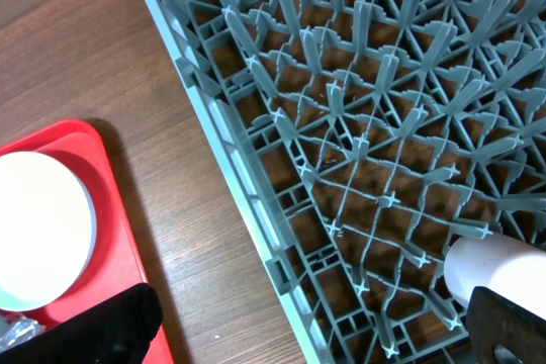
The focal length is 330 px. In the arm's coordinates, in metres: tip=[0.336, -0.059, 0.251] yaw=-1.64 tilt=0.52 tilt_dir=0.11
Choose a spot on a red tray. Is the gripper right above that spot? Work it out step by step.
Red tray: at (67, 141)
Spot straight below the gripper: (334, 234)
Gap right in the image ≈ -0.330 m
Gap up in the image ≈ 0.107 m
Image right, in the arm's axes = (cos(yaw), sin(yaw)) = (cos(-1.64), sin(-1.64)) = (-0.069, -0.998)
Image up, in the arm's axes = (-sin(yaw), cos(yaw)) = (0.998, -0.069)
Move = gap right * image right + gap up * image up = -0.330 * (-0.069, -0.998) + 0.107 * (0.998, -0.069) = (0.130, 0.322) m
New position = tip + move = (0.336, -0.059) + (0.130, 0.322) = (0.466, 0.263) m
Length of the move = sqrt(0.130^2 + 0.322^2) = 0.347 m
Lined up (within 0.02 m)? 0.347 >= 0.02, so no
